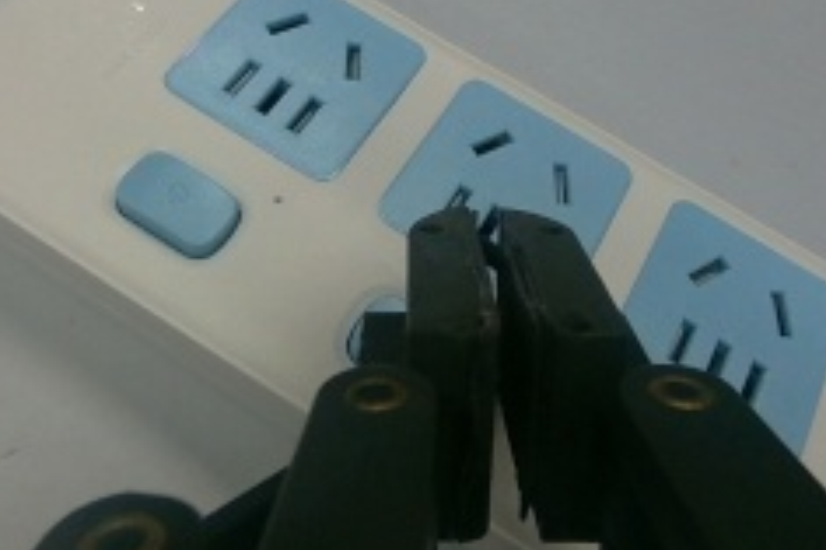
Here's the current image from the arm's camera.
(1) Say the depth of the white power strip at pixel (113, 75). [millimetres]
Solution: about 125 mm
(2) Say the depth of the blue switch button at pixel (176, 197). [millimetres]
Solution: about 116 mm
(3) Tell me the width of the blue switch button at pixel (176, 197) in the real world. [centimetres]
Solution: about 1.2 cm
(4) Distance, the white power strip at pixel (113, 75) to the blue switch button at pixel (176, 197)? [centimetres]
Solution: about 2.6 cm
